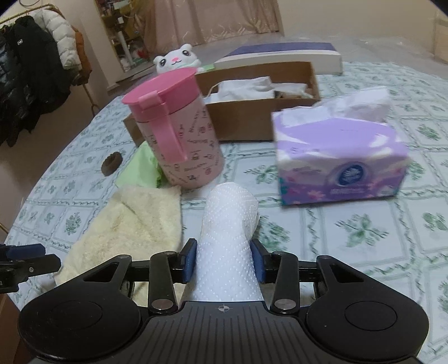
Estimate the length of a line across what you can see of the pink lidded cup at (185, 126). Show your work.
Actual size ~ 8.0 cm
Edge pixels: (150, 147), (209, 113)
Size in the image = sqrt((209 - 150)**2 + (147 - 113)**2) = 68 px
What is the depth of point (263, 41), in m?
0.995
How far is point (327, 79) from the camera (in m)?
0.406
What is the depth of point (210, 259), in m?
0.105
